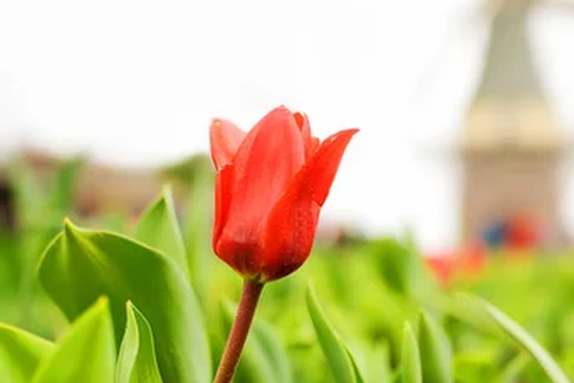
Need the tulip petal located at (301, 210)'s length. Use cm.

5.8

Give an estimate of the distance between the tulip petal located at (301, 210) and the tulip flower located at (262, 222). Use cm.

1.5

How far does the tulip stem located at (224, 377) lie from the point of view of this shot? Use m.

0.549

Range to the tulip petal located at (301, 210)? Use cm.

52.8

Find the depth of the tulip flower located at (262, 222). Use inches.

21.0

